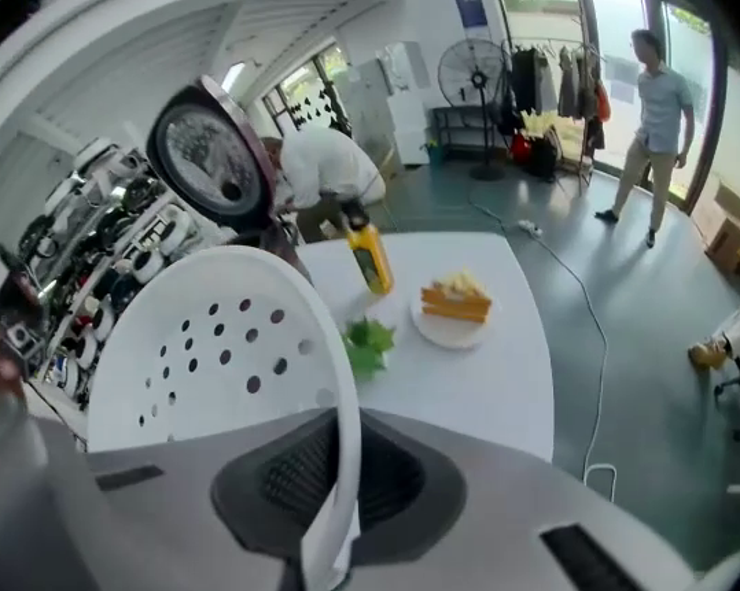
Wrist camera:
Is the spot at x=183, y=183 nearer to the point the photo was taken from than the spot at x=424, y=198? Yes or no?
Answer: yes
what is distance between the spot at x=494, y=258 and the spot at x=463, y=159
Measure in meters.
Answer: About 3.01m, straight-line.
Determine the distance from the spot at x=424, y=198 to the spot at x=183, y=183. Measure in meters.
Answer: My estimate is 2.18m.
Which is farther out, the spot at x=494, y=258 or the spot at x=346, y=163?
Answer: The spot at x=346, y=163 is the more distant one.
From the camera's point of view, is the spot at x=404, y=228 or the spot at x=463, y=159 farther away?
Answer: The more distant is the spot at x=463, y=159.
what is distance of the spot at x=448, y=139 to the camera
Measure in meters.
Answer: Close to 2.62m.
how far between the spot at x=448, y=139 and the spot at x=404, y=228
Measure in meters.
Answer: The distance is about 2.05m.
